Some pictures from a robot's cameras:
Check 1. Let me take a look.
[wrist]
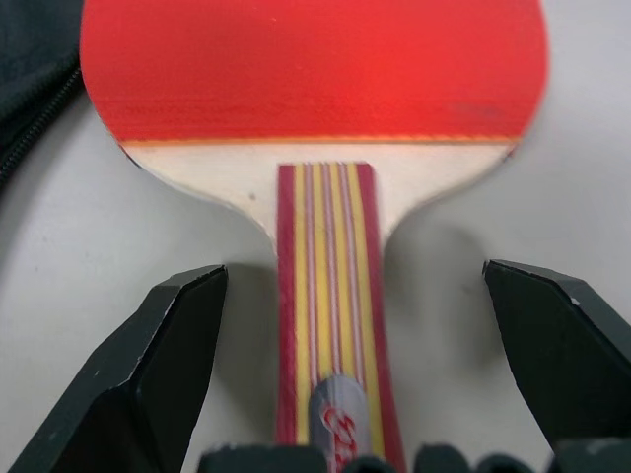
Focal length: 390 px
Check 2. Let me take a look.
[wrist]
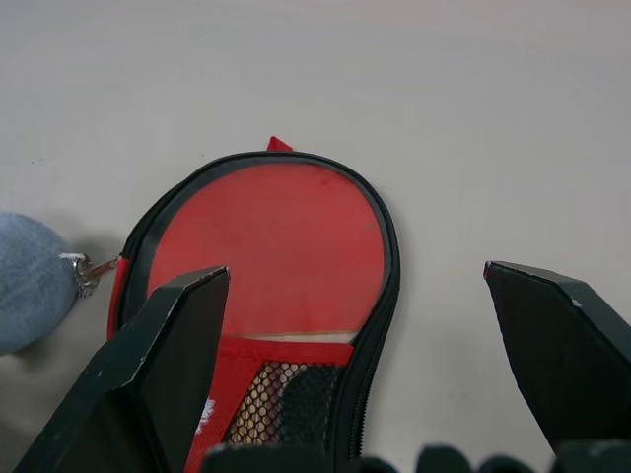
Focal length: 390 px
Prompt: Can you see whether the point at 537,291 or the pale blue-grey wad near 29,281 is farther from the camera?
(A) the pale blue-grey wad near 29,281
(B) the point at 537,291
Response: (A) the pale blue-grey wad near 29,281

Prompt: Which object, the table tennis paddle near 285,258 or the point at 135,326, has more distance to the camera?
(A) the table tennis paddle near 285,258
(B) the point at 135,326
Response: (A) the table tennis paddle near 285,258

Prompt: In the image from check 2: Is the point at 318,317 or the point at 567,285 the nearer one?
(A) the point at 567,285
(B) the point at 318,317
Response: (A) the point at 567,285

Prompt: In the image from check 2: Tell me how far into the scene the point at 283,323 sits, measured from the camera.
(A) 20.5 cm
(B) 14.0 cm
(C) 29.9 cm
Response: (A) 20.5 cm

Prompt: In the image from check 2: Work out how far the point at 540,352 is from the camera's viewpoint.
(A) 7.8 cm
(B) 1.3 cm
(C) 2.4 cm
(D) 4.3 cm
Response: (A) 7.8 cm

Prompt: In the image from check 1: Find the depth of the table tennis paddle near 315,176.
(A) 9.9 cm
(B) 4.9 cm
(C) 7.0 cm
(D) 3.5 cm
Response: (A) 9.9 cm

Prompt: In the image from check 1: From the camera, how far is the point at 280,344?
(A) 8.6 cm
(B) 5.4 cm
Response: (A) 8.6 cm

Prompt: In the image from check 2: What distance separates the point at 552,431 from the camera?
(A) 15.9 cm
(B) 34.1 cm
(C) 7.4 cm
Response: (C) 7.4 cm

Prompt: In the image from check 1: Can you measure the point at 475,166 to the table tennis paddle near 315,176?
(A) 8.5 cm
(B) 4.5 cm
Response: (B) 4.5 cm

